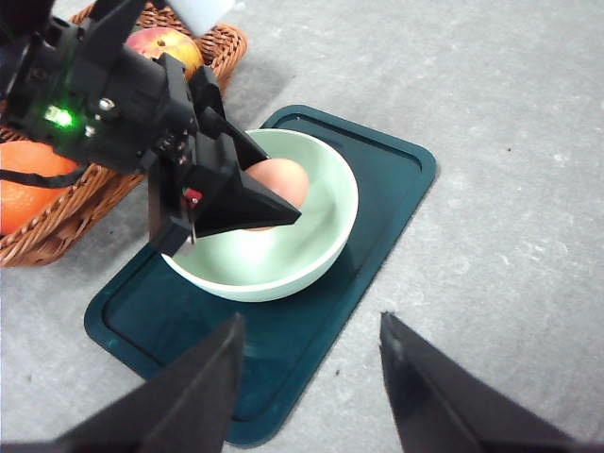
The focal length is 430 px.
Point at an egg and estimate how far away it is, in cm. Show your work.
Pixel: (284, 176)
Edge pixels: (262, 161), (307, 192)
Size in the image = sqrt((307 - 262)^2 + (192 - 161)^2) = 55 px
Real size: about 3.7 cm
Depth = focal length * real size / size in the image = 430 * 3.7 / 55 = 28.9 cm
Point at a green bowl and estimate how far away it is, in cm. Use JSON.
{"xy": [242, 264], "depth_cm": 31.3}
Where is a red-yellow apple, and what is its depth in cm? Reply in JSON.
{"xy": [149, 41], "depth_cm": 36.5}
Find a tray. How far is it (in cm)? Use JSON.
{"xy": [149, 313], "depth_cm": 30.3}
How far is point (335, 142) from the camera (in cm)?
38.5
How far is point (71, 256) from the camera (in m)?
0.341
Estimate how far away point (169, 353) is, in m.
0.285
